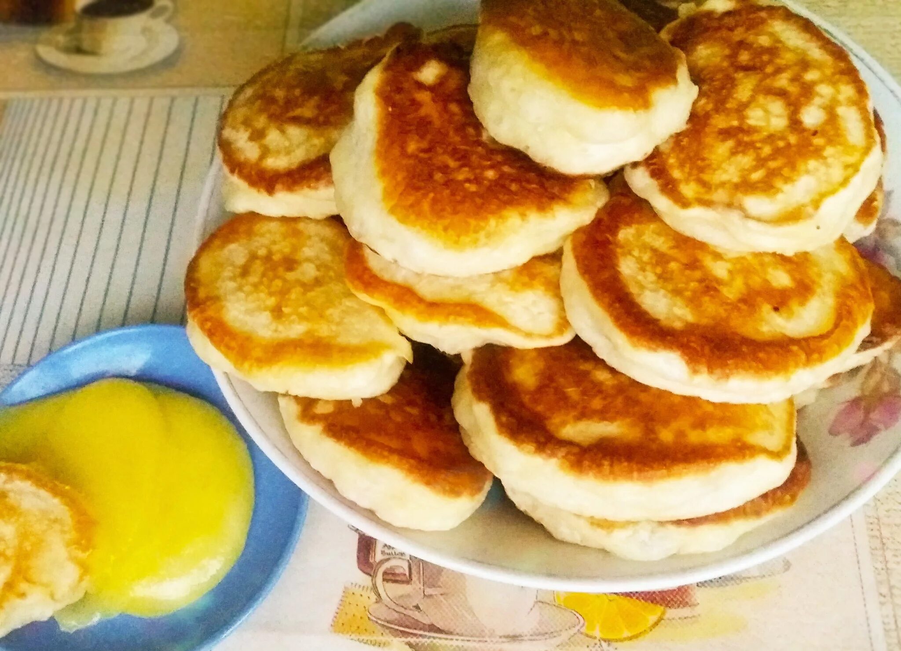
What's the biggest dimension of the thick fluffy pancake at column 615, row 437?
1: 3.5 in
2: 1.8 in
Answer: 1
